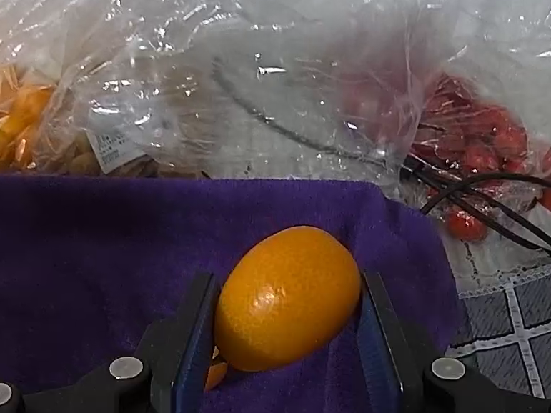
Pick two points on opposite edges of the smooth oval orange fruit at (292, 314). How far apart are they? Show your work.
Actual size ≈ 3.0 cm
Endpoints: (252, 249), (314, 350)
Apparent size = √((314 - 252)² + (350 - 249)²) = 119 px
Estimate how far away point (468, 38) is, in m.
0.269
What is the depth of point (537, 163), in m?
0.234
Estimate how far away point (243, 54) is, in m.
0.186
